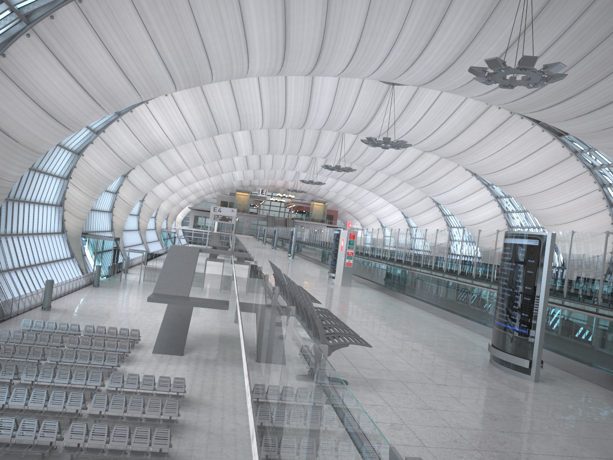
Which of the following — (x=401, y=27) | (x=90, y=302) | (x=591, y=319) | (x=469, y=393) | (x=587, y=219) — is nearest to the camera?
(x=469, y=393)

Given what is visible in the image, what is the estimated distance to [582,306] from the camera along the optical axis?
30.9 ft

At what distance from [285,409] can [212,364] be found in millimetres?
23139

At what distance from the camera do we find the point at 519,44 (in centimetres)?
2762

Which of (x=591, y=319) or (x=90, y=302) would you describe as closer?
(x=591, y=319)

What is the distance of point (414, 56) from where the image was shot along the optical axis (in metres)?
29.4

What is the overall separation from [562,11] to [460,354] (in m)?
23.7

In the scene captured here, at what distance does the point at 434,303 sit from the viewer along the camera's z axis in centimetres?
1277

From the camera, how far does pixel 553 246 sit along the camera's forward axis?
6.65 meters

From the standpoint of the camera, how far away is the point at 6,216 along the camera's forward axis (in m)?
33.6

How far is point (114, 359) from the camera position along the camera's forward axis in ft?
70.2

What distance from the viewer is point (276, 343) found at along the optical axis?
3305mm

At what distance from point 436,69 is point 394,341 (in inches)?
1016

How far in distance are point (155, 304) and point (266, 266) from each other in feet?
66.1

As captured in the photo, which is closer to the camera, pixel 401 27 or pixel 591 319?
pixel 591 319

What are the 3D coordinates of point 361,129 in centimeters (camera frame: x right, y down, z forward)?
(511, -936, 4955)

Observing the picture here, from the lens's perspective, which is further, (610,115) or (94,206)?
(94,206)

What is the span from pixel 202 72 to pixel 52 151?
47.4 feet

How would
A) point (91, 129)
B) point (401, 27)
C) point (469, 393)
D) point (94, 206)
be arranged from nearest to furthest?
point (469, 393) → point (401, 27) → point (91, 129) → point (94, 206)

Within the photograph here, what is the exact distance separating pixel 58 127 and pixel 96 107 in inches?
86.0

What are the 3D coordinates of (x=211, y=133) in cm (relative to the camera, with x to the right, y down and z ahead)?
(-853, -869, 4772)

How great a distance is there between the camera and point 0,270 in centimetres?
3113

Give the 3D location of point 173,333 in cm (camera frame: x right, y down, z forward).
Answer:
(-680, 532, 2721)
